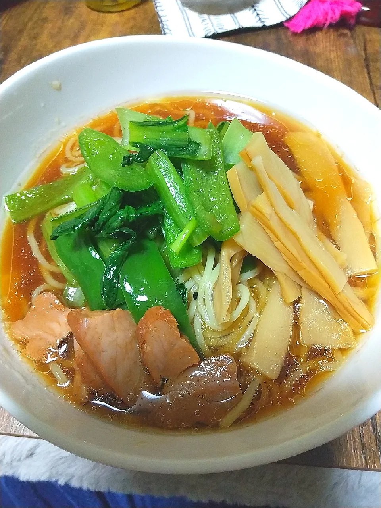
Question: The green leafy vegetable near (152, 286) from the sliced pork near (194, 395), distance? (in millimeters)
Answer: Straight line: 51 mm.

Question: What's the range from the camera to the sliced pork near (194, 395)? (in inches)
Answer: 8.6 in or so.

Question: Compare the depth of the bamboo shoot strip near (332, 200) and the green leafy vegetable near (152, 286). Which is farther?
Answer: I'd go with the bamboo shoot strip.

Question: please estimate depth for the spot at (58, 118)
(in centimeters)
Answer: It's 29.6 cm away.

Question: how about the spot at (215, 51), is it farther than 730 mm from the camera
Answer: nope

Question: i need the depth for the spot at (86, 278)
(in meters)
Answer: The camera is 0.233 m from the spot at (86, 278).

